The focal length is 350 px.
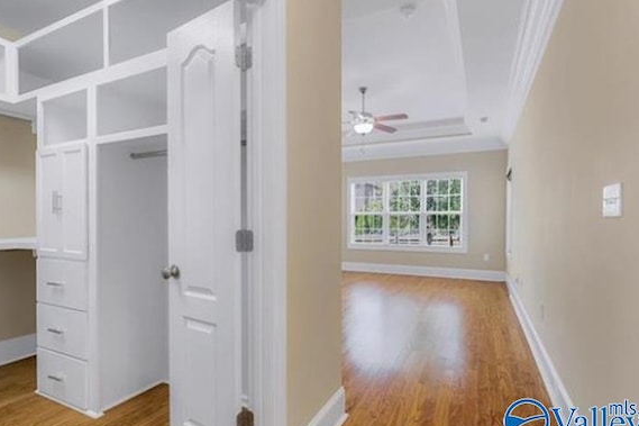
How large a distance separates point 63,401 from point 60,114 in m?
1.96

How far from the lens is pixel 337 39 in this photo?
2022 mm

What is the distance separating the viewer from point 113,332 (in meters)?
2.27

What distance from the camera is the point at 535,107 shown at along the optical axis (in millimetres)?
3231

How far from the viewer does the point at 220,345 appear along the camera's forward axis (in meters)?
1.46

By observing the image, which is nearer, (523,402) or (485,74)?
(523,402)

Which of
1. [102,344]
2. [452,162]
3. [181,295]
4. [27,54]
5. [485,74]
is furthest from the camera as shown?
[452,162]

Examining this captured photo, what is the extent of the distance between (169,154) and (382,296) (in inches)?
170

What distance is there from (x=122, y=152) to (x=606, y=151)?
104 inches

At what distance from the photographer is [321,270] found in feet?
6.06

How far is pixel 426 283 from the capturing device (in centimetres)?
629

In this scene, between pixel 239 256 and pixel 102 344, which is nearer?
pixel 239 256

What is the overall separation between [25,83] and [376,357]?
3817mm

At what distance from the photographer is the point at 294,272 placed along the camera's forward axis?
62.5 inches

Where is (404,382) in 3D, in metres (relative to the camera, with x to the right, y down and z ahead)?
(0.62, 1.23, 2.53)

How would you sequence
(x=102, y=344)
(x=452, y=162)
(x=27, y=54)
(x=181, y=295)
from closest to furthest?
(x=181, y=295) < (x=102, y=344) < (x=27, y=54) < (x=452, y=162)

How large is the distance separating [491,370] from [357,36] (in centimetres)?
303

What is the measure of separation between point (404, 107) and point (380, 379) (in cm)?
388

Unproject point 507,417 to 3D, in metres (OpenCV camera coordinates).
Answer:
(1.10, 1.20, 2.06)

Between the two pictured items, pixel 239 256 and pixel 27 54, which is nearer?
pixel 239 256

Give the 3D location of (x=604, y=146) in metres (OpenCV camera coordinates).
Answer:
(1.17, -0.27, 1.47)

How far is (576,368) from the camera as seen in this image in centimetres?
182

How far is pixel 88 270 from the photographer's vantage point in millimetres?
2175
